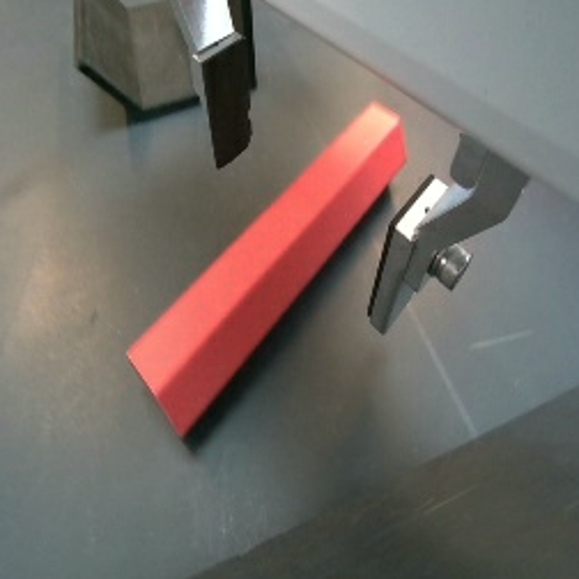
> Quick one: depth of the point at (568, 394)? In centimeters, please. Return JSON.
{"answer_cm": 13.6}
> Quick one: depth of the point at (290, 157)? In centimeters, please. Return JSON.
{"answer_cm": 21.4}
> Quick one: depth of the point at (469, 102)? In centimeters, please. Return JSON.
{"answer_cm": 6.4}
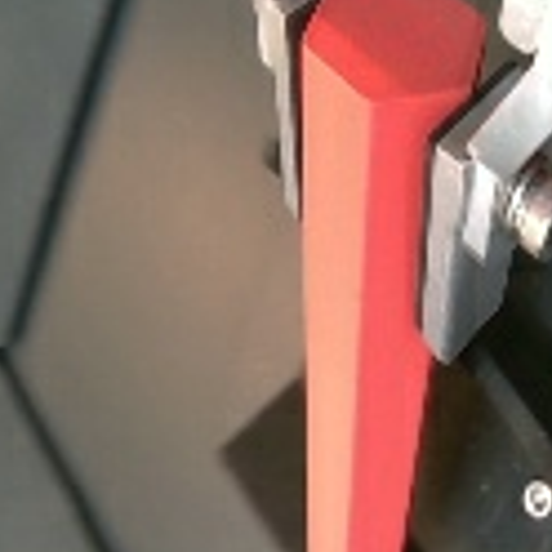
> Quick one: depth of the point at (64, 411)? In centimeters, please. Return JSON.
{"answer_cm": 40.4}
> Quick one: depth of the point at (220, 100)? In centimeters, please. Return JSON.
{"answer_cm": 32.1}
> Quick one: depth of the point at (398, 389)? In centimeters, please. Return JSON.
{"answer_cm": 15.6}
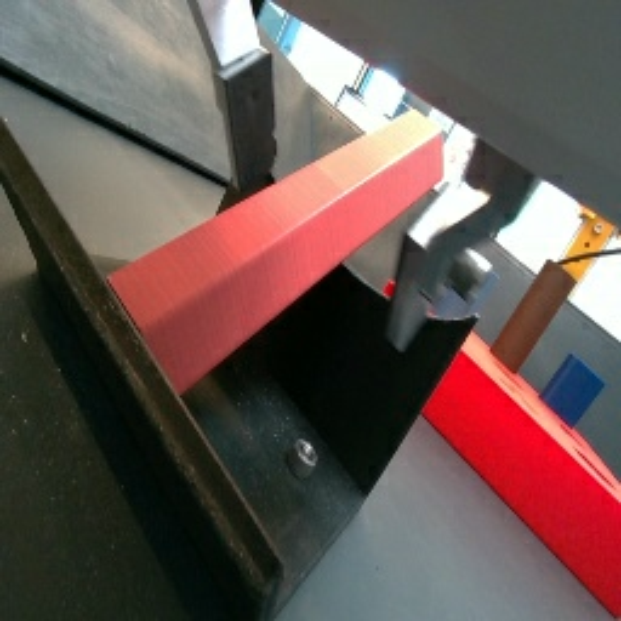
> Quick one: depth of the point at (435, 576)? In centimeters, please. Return JSON.
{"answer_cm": 15.7}
> Quick one: depth of the point at (90, 314)? In centimeters, please. Return JSON.
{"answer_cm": 7.7}
> Quick one: depth of the point at (435, 556)? In centimeters, please. Return JSON.
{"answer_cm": 16.7}
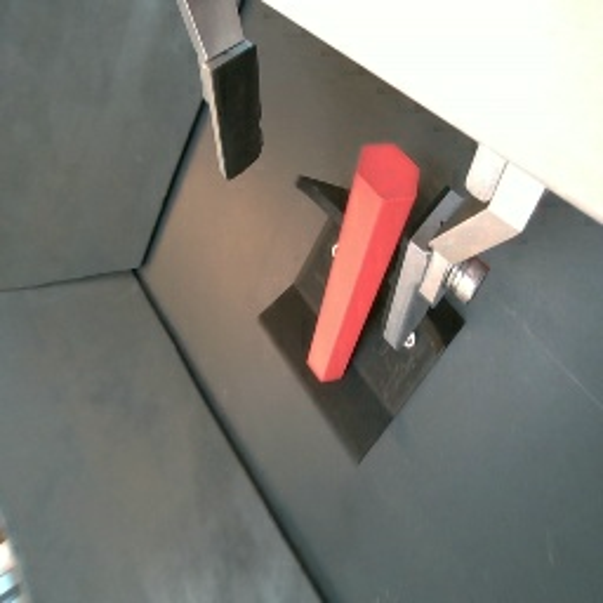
> Quick one: depth of the point at (531, 267)? In centimeters, please. Return JSON.
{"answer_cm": 23.7}
> Quick one: depth of the point at (191, 493)? In centimeters, please. Return JSON.
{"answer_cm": 36.3}
> Quick one: depth of the point at (224, 241)? In centimeters, please. Return JSON.
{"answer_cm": 37.4}
